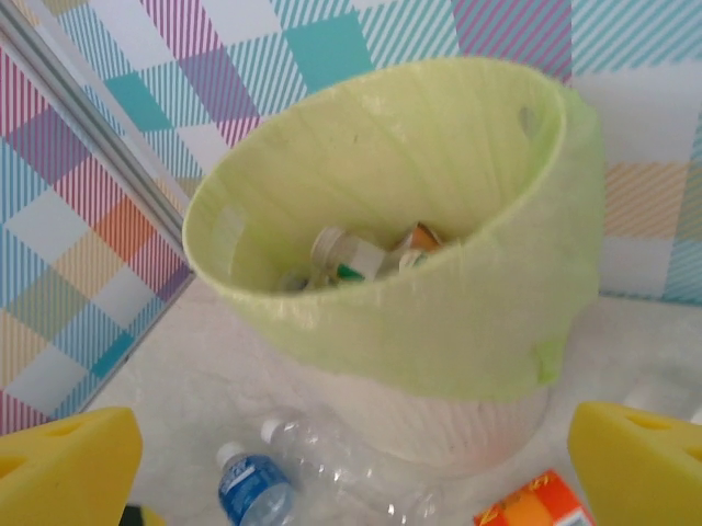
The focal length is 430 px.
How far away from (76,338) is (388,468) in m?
0.575

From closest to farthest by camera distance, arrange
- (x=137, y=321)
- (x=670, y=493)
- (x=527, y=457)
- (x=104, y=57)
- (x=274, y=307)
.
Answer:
(x=670, y=493) → (x=274, y=307) → (x=527, y=457) → (x=104, y=57) → (x=137, y=321)

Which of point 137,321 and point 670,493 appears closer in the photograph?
point 670,493

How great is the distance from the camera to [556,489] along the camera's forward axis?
31.9cm

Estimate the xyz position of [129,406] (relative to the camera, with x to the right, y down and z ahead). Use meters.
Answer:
(-0.316, 0.207, 0.625)

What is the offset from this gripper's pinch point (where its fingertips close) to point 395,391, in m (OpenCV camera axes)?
(0.029, 0.044, 0.173)

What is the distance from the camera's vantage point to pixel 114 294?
765 mm

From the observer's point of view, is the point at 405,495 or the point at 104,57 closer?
the point at 405,495

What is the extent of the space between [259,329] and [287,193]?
0.186 metres

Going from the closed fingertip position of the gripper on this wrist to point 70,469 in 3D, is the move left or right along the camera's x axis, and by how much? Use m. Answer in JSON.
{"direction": "left", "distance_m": 0.048}

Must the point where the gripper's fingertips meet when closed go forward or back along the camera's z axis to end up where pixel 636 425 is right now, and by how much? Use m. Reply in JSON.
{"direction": "back", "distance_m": 0.017}

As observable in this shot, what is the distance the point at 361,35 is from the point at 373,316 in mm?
312

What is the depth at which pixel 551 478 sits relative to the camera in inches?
12.99

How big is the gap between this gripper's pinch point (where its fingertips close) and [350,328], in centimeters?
11.9

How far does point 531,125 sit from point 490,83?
0.051 metres

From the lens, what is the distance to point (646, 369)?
413mm

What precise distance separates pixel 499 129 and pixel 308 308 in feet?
0.778

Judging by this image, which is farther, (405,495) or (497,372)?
(405,495)

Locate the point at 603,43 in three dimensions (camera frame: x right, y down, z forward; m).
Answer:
(0.195, -0.167, 0.322)

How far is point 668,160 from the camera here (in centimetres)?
36.4

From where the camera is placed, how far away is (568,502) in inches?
12.22

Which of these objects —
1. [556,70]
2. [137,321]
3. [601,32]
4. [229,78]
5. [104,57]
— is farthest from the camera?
[137,321]

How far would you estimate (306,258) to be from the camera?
0.417 meters

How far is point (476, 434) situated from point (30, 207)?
0.690 metres

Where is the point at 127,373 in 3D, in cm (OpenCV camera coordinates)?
(-34.5, 17.2, 67.8)

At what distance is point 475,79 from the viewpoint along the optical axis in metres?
0.336

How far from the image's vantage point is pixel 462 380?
23.9 centimetres
